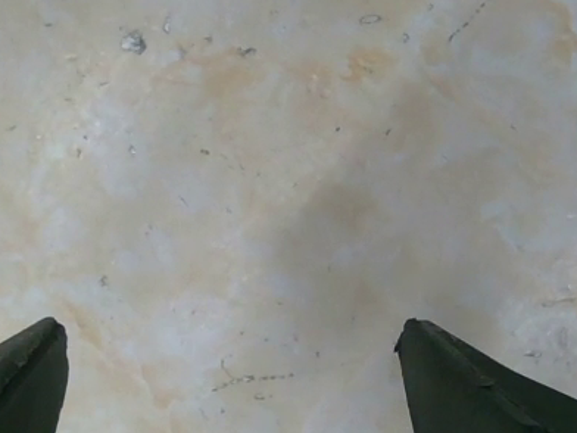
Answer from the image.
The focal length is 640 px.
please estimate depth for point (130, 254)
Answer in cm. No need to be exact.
24
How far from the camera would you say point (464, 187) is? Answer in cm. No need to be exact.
21
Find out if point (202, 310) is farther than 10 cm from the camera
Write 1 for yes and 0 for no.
1
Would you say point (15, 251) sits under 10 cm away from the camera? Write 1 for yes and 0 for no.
0
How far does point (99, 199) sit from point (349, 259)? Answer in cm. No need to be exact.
10
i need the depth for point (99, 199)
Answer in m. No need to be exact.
0.24
